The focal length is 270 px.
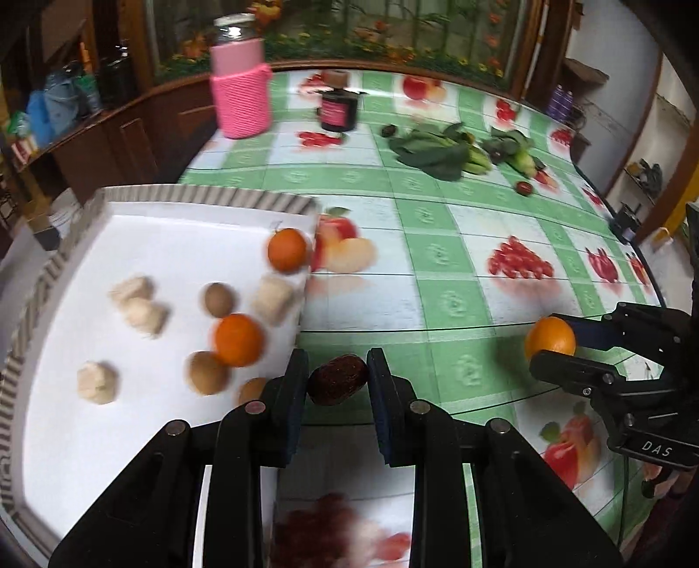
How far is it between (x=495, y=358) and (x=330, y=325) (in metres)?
0.122

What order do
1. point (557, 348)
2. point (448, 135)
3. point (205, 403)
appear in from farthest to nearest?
1. point (448, 135)
2. point (205, 403)
3. point (557, 348)

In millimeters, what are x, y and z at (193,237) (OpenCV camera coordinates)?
(-118, -40, 197)

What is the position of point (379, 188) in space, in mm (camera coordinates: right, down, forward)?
(44, -100, 261)

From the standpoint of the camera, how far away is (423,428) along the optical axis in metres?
0.069

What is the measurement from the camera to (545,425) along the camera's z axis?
0.432 feet

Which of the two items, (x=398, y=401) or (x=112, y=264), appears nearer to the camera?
(x=398, y=401)

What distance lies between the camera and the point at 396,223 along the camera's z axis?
0.232 m

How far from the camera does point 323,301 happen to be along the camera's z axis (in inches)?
7.27

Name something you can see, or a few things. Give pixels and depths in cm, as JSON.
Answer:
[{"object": "tray", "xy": [205, 199], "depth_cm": 18.9}, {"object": "date", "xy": [337, 379], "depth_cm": 11.0}]

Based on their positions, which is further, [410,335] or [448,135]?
[448,135]

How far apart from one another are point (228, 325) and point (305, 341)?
50mm

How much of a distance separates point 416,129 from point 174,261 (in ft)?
1.069

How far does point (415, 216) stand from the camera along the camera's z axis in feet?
0.787

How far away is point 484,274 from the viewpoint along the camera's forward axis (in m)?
0.206

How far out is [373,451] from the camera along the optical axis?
0.427ft

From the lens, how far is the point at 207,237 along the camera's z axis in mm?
199

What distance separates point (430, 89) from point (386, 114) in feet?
0.386
